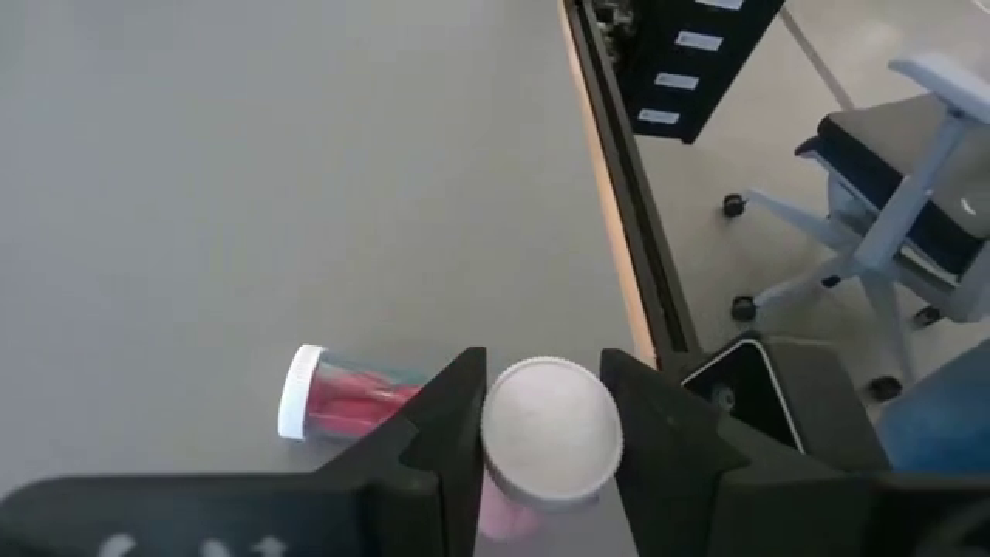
Question: Verify: width of the white cap at column 551, row 426 > 1 centimetre? Yes or no?
Answer: yes

Question: What's the z-distance of the white cap at column 551, row 426 from the camera in centimetres? Round it. Say it as you would aloud.
Answer: nine centimetres

